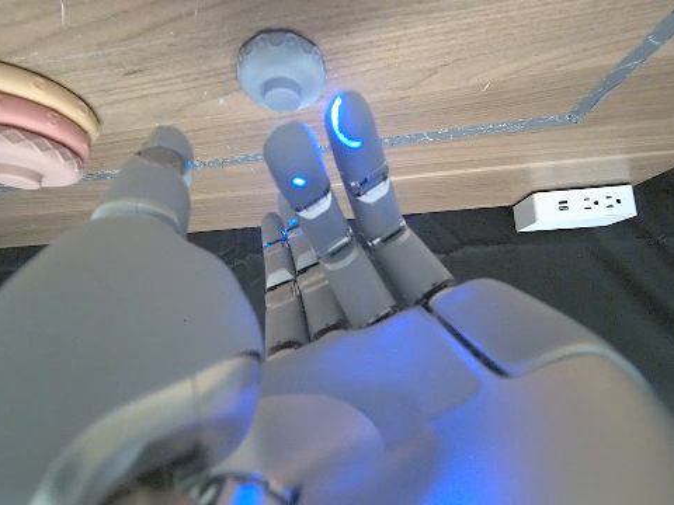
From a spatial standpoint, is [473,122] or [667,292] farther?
[667,292]

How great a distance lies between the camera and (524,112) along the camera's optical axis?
0.977 ft

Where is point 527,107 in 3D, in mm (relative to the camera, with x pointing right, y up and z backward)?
(169, 119, -292)

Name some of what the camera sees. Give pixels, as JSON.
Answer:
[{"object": "grey-blue ring", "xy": [281, 68]}]

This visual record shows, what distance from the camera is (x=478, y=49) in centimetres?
22.3

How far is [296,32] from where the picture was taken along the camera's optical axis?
197 millimetres

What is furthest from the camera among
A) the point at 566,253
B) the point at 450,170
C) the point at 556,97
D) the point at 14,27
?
the point at 566,253

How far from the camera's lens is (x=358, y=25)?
19.7cm

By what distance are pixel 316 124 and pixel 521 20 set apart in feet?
0.53

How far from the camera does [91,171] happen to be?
34.9cm

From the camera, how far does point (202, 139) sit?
30.3 cm

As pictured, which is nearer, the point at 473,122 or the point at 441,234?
the point at 473,122

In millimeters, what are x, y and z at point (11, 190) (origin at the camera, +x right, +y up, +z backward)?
(-414, 73, -382)

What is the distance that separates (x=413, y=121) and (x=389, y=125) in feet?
0.07

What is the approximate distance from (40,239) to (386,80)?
720 millimetres

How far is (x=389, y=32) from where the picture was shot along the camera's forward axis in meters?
0.20

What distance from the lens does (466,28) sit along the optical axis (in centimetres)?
20.5

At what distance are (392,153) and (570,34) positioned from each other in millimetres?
171
